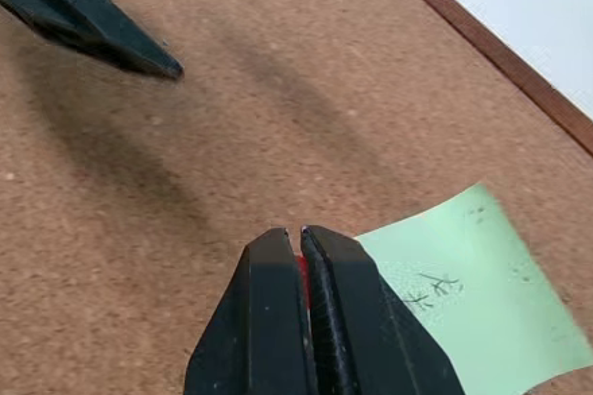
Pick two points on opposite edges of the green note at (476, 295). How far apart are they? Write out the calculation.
Real size ~ 5.3 cm
Edge pixels: (422, 213), (535, 385)
Size in pixels = sqrt((535 - 422)**2 + (385 - 213)**2) = 206 px
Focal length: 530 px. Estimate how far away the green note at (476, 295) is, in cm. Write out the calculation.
Distance from the camera = focal length * real size / size in pixels = 530 * 5.3 / 206 = 13.6 cm
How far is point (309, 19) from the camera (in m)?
0.267
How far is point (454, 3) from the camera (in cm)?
29.8
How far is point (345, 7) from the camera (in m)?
0.280
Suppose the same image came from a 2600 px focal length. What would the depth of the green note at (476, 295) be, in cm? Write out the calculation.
Distance from the camera = focal length * real size / size in pixels = 2600 * 5.3 / 206 = 66.9 cm
